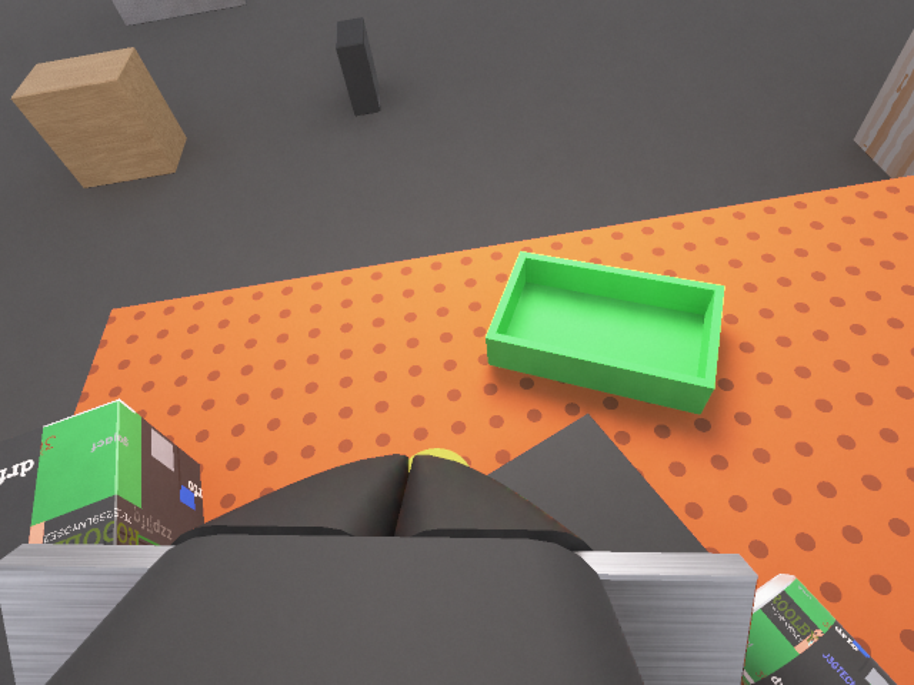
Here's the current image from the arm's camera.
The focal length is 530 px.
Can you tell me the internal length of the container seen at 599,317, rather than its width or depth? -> about 13.9 centimeters
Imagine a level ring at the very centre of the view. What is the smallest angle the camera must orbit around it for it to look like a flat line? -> about 53°
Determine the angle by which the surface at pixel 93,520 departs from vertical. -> about 90°
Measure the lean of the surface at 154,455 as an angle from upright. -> about 0°
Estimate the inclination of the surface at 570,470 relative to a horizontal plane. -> about 0°
